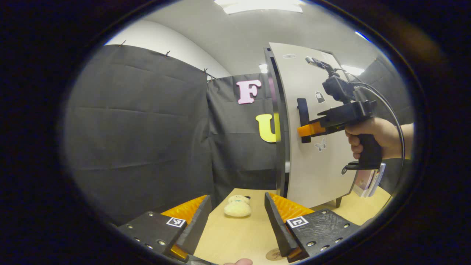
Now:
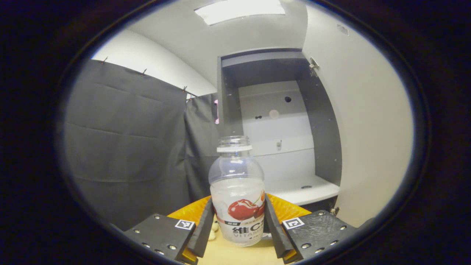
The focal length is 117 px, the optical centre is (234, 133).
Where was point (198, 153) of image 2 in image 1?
[222, 130]
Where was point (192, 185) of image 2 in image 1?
[216, 163]
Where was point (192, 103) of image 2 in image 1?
[213, 84]
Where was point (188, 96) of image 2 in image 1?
[208, 78]
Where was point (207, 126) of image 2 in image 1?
[230, 105]
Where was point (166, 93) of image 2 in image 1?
[189, 74]
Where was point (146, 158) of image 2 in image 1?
[173, 136]
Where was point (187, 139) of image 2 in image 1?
[210, 118]
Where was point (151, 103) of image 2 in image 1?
[176, 82]
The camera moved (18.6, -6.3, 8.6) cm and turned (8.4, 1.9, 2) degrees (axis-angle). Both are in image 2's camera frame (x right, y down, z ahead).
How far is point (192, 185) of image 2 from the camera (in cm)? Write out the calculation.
Same point in image 1: (216, 163)
Lens distortion: too large to triangulate
Estimated depth ~ 97.6 cm
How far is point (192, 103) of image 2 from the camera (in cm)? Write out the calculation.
Same point in image 1: (213, 84)
Lens distortion: too large to triangulate
Estimated depth ~ 132.8 cm
